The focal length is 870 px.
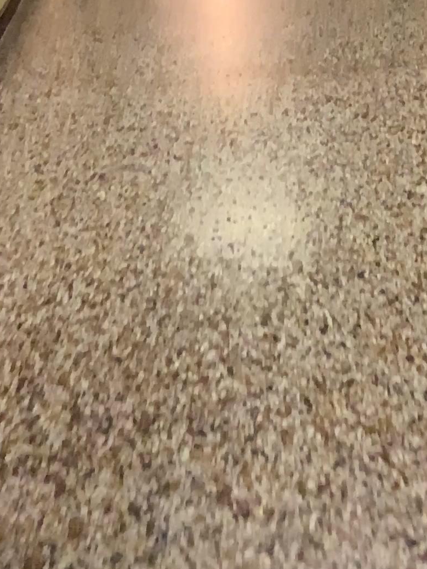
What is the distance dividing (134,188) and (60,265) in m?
0.46

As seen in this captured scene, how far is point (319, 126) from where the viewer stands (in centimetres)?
315

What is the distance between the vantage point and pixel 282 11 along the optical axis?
428cm

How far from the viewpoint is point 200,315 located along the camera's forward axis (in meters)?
2.26

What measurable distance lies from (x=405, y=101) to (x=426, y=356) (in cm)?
151

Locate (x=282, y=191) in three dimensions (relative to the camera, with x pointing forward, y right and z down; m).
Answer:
(2.76, 0.22, -0.29)

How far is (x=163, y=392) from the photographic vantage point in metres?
2.03

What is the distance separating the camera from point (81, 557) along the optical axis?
169 cm

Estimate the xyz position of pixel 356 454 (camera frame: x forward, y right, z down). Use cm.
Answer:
(183, 30, 35)

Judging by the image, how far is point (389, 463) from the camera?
181 centimetres

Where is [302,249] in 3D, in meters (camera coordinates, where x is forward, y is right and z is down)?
(2.48, 0.25, -0.10)

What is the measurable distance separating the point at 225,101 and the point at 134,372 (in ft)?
5.28

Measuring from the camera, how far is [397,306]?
2.23 m

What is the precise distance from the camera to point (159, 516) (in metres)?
1.75

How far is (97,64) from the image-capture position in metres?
3.84
